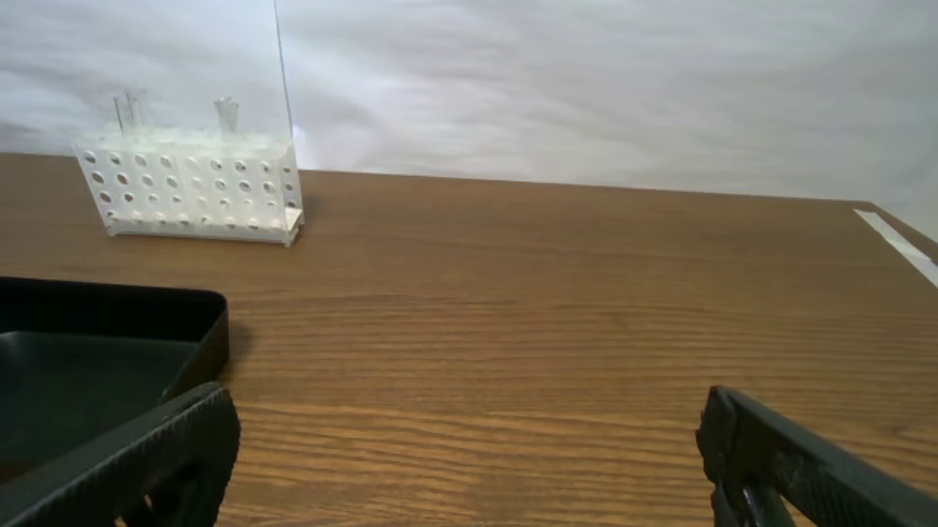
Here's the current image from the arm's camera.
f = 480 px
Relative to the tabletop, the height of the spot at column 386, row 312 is 0.0 centimetres.
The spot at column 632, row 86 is 12.9 centimetres above the tabletop.
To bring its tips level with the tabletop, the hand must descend 16.9 centimetres.
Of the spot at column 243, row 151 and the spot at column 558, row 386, the spot at column 558, row 386 is lower.
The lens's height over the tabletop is 24.9 centimetres.
